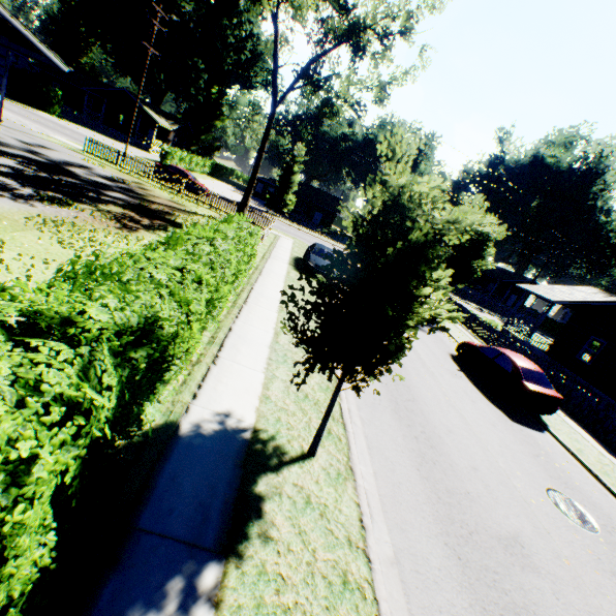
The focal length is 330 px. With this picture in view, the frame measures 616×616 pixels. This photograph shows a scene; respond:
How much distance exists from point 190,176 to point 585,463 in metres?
31.1

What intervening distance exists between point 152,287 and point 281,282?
34.9 ft

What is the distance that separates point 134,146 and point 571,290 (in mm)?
55700

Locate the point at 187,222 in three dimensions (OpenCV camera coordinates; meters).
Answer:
(-6.77, -4.80, 18.51)

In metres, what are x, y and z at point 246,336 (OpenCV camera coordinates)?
(-1.65, 0.76, 8.89)

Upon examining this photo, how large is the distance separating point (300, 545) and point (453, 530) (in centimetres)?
314

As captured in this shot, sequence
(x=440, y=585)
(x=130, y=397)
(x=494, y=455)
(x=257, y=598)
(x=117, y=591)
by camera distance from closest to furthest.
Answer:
(x=117, y=591), (x=257, y=598), (x=130, y=397), (x=440, y=585), (x=494, y=455)

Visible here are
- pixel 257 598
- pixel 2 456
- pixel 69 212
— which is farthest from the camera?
pixel 69 212

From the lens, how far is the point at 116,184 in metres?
19.8

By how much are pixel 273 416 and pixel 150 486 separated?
8.46ft

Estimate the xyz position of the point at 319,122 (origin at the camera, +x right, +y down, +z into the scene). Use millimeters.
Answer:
(2517, -39309, 69709)

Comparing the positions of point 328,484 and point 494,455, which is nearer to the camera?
point 328,484

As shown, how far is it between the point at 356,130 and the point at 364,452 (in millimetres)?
66433

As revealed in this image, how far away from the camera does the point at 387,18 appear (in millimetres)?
21323

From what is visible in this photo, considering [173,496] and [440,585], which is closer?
[173,496]

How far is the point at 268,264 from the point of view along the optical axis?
17.2 m

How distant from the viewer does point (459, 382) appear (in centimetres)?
1311

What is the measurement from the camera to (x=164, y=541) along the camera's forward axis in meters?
3.68

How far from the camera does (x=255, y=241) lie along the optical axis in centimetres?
1120

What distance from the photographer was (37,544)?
242 cm

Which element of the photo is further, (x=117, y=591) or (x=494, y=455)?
(x=494, y=455)

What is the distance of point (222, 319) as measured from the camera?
936cm

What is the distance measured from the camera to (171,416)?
5.31 m
